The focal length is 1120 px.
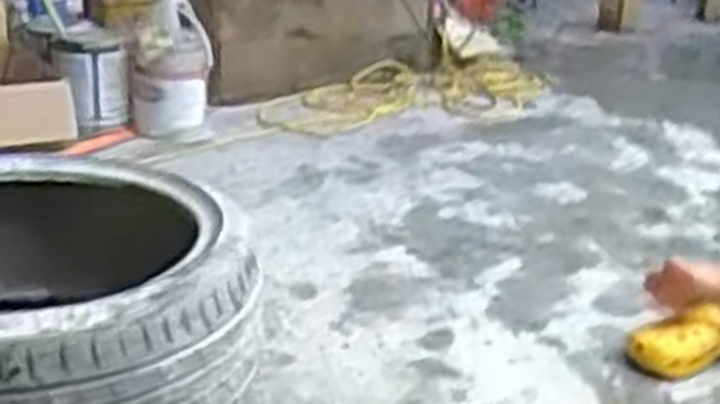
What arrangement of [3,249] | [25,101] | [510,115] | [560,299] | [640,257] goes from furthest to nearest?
[510,115] > [25,101] > [640,257] > [560,299] > [3,249]

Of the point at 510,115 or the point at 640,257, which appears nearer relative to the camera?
the point at 640,257

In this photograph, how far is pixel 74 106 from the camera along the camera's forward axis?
92.40 inches

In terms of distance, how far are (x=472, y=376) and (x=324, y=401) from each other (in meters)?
0.211

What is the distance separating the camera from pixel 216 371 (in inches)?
50.57

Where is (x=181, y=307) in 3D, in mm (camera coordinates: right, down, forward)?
(-197, 116, 1244)

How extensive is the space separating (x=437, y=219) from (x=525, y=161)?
395 millimetres

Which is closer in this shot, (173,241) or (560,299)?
(173,241)

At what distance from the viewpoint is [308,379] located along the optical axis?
5.022ft

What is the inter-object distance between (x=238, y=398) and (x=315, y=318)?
341 mm

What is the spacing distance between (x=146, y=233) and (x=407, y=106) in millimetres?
1281

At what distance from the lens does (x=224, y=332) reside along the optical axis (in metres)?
1.289

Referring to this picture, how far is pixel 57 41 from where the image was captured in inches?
92.07

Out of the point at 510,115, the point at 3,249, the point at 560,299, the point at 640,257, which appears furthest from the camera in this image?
the point at 510,115

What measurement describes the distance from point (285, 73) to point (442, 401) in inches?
55.74

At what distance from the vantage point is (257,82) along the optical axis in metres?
2.708

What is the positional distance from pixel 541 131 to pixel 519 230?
2.039 feet

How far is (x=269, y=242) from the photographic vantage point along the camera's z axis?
1912 millimetres

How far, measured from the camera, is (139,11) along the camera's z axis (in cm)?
252.3

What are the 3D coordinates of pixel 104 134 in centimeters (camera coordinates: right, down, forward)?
(-54.4, -14.4, 241.0)

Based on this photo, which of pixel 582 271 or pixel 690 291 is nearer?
pixel 690 291

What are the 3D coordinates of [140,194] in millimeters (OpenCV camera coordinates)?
(-307, -11, 1581)

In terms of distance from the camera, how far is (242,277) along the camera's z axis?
1.321 meters
